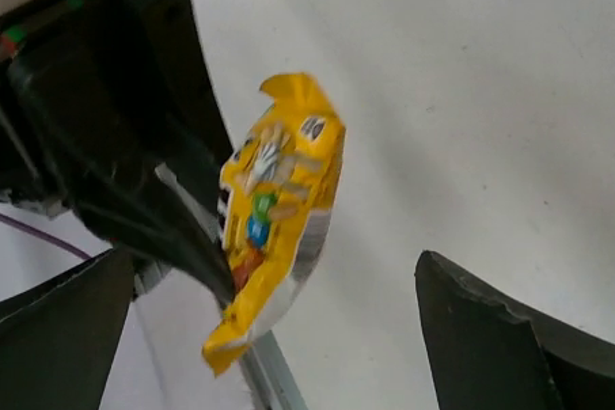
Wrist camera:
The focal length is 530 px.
Q1. How far forward of the tool tip is the yellow candy packet seen at column 278, row 181, along the tool axis?
A1. It's 3.9 centimetres.

